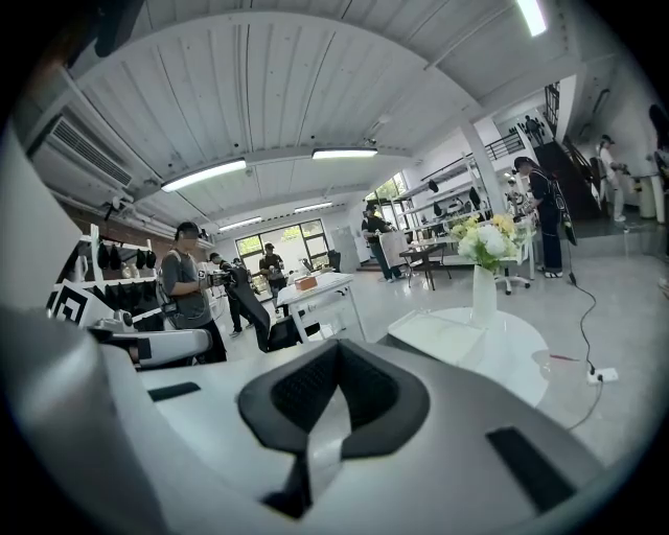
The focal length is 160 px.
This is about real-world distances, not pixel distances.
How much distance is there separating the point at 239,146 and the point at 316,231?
3483 millimetres

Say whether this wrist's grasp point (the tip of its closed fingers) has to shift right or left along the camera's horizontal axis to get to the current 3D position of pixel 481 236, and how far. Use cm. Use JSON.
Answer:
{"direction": "right", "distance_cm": 34.7}

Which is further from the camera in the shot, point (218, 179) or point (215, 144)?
point (218, 179)

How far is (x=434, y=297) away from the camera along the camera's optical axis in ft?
6.583

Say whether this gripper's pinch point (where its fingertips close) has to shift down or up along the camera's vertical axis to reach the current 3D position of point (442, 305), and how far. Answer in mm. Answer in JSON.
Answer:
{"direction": "down", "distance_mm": 485}

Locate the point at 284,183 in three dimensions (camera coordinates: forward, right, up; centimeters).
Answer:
(325.5, -125.4, 181.1)

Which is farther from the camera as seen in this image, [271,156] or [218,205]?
[218,205]

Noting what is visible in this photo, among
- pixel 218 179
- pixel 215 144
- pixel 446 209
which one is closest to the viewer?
pixel 215 144

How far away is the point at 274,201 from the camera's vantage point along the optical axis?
3736 millimetres

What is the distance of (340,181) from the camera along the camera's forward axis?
399.5 centimetres

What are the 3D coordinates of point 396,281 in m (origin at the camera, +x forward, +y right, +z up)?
(3.267, 1.231, -0.413)

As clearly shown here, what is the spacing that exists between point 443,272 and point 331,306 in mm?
2590

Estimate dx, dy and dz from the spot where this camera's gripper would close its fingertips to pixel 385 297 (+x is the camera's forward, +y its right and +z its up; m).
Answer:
(2.537, 0.800, -0.554)

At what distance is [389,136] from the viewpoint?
2447 mm

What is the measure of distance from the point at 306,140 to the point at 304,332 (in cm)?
269.4

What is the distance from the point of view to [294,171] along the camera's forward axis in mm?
2923

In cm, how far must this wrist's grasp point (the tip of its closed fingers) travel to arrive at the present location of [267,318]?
151.0

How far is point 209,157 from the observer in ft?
5.314

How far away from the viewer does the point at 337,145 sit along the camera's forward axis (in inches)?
96.55

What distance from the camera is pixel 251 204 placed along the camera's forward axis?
11.583 ft

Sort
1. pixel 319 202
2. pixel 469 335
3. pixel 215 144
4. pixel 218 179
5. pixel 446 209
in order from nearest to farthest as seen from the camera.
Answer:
pixel 469 335
pixel 215 144
pixel 218 179
pixel 446 209
pixel 319 202

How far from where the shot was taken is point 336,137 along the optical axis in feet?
7.275

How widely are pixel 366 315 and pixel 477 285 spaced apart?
6.450ft

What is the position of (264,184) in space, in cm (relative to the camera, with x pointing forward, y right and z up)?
(299.3, -161.2, 168.6)

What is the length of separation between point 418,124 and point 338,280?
319.9 cm

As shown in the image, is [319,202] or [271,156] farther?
[319,202]

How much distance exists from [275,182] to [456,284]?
3.950m
